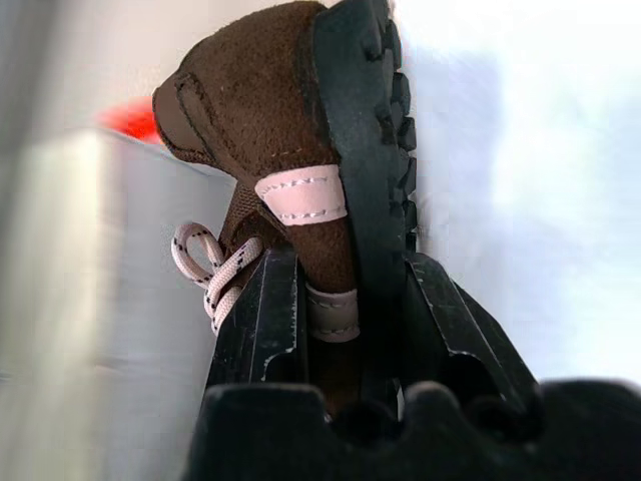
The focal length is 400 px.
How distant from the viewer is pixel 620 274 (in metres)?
0.141

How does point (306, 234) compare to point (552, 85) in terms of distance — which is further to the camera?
point (552, 85)

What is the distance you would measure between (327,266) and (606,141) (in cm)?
14.0

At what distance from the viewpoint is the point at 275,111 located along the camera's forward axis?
6.9cm

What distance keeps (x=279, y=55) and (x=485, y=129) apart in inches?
5.23

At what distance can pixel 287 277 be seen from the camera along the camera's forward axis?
7.4cm

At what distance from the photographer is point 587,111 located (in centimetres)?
15.4

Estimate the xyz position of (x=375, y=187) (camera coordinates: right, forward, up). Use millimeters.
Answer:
(11, 71, 9)

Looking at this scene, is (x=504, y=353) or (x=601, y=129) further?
(x=601, y=129)

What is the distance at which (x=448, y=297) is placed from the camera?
2.79 inches

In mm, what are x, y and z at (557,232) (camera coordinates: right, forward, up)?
(95, 153, 3)

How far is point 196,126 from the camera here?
7.8 cm

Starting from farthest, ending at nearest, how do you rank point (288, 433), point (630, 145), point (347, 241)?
point (630, 145), point (347, 241), point (288, 433)

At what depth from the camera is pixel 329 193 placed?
0.230 ft

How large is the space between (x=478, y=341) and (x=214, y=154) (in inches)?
2.32

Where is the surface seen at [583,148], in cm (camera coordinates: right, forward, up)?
(10.5, 15.3, 3.6)

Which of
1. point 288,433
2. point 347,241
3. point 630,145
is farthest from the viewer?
point 630,145

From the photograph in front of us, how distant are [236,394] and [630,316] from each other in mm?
146

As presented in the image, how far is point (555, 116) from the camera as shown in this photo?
0.525ft

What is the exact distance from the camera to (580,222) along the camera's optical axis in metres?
0.150

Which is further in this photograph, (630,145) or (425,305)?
(630,145)

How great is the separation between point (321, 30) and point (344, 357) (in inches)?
2.43

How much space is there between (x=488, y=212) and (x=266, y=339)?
5.33 inches
